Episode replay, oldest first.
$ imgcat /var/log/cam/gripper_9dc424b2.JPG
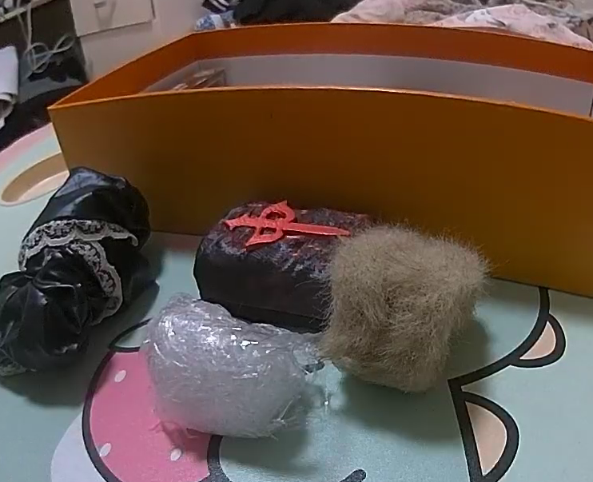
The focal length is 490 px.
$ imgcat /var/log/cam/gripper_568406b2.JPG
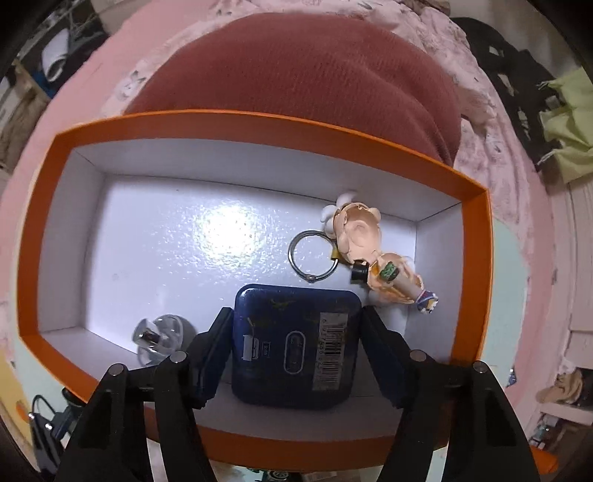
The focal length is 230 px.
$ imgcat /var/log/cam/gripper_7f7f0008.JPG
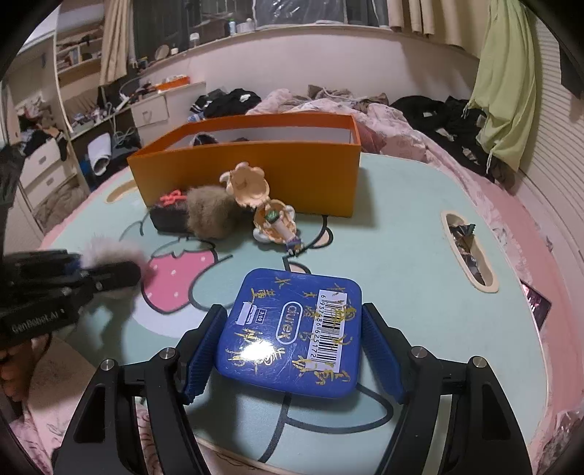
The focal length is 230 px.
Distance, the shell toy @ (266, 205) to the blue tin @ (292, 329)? 104mm
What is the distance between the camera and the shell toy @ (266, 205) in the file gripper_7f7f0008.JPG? 172mm
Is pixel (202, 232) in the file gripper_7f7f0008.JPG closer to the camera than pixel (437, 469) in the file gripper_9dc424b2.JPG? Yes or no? no
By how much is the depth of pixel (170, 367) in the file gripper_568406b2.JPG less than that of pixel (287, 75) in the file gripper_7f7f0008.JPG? 906mm
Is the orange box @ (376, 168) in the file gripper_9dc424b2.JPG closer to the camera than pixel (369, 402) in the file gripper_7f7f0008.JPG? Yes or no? no
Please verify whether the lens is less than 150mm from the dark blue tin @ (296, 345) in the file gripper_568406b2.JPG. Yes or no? yes
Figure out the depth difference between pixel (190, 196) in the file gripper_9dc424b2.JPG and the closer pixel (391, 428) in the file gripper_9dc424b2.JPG 86mm
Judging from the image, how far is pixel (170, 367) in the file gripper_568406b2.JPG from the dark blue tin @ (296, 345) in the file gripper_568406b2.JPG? 58mm
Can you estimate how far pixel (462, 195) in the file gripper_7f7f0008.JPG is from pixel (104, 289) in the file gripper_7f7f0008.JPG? 407mm
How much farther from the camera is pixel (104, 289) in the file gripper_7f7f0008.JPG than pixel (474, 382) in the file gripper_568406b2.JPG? 63mm
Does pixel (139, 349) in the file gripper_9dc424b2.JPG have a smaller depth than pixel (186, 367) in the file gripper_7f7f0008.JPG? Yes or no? no
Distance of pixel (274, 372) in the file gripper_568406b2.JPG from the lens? 102mm
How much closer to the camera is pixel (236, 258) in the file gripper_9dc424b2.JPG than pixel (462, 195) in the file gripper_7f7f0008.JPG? 71mm
